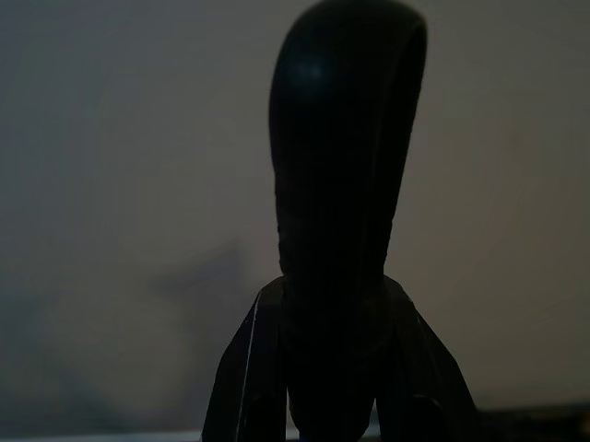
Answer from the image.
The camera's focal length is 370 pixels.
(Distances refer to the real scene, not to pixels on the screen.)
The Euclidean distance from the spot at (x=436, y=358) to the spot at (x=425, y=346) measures 0.1 inches.
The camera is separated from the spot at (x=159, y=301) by 14.2 inches.
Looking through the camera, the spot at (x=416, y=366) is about 2.6 inches away.
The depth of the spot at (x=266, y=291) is 3.4 inches.
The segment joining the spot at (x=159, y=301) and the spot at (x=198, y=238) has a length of 3.9 inches.
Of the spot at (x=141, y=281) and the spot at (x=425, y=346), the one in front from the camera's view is the spot at (x=425, y=346).
